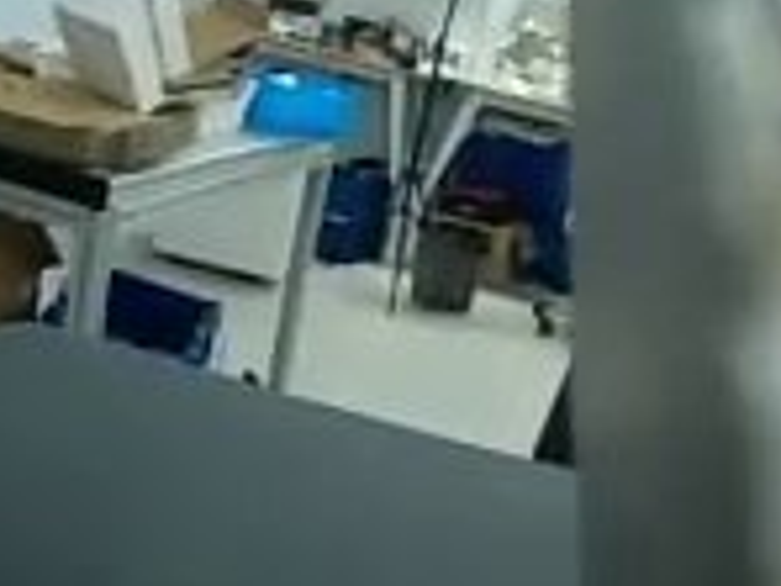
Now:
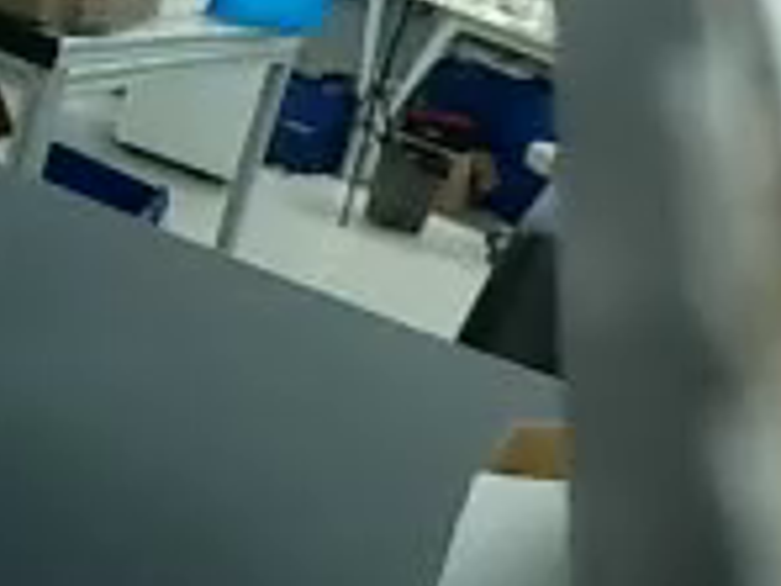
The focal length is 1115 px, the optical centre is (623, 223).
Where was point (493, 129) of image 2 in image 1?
[526, 199]
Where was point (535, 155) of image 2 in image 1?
[569, 221]
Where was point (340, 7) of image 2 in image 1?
[363, 96]
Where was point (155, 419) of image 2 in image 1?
out of view
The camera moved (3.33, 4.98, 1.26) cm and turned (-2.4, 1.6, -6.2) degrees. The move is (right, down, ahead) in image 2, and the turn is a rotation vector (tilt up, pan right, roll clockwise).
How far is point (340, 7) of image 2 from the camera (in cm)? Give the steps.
Same point in image 1: (363, 96)
Lens distortion: too large to triangulate
Depth by eye ~ 426.1 cm
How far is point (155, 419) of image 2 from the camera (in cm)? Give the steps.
Same point in image 1: out of view, so can't triangulate
Depth by eye ~ 48.8 cm
